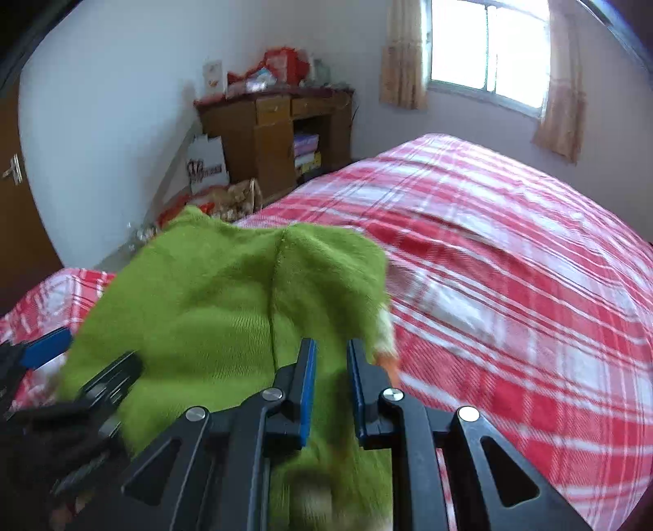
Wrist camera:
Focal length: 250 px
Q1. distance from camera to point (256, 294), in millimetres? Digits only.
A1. 139

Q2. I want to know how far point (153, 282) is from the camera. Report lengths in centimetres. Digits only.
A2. 14.5

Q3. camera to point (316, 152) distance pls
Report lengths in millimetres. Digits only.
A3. 1734

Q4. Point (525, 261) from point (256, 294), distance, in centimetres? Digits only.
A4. 27.4

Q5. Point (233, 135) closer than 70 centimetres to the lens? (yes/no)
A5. No.

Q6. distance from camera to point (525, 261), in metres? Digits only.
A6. 0.216

